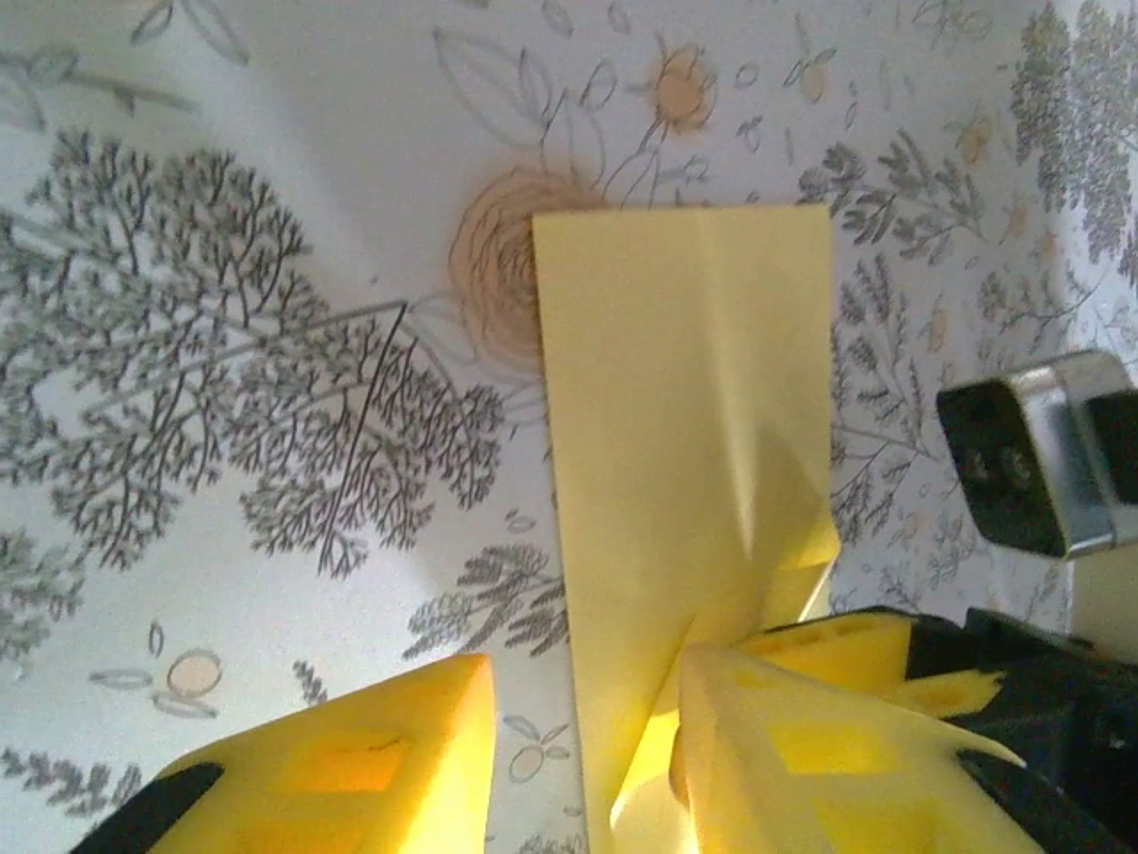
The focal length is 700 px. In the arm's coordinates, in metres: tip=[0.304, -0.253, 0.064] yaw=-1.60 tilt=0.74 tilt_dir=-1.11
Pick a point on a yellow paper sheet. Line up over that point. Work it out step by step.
Yellow paper sheet: pixel (685, 319)
Where the gripper would land: (431, 589)
Error right in the image ≈ 0.066 m
Error up in the image ≈ 0.050 m
Image right, in the arm's axes = (cos(yaw), sin(yaw)) = (cos(-1.60), sin(-1.60)) = (-0.029, -1.000)
Image up, in the arm's axes = (-sin(yaw), cos(yaw)) = (1.000, -0.029)
Move = error right * image right + error up * image up = 0.066 * (-0.029, -1.000) + 0.050 * (1.000, -0.029) = (0.048, -0.067) m
Goal = tip + move = (0.304, -0.253) + (0.048, -0.067) = (0.352, -0.320) m
Length of the move = sqrt(0.048^2 + (-0.067)^2) = 0.082 m
Lined up before the move (within 0.02 m)? 0.082 >= 0.02, so no
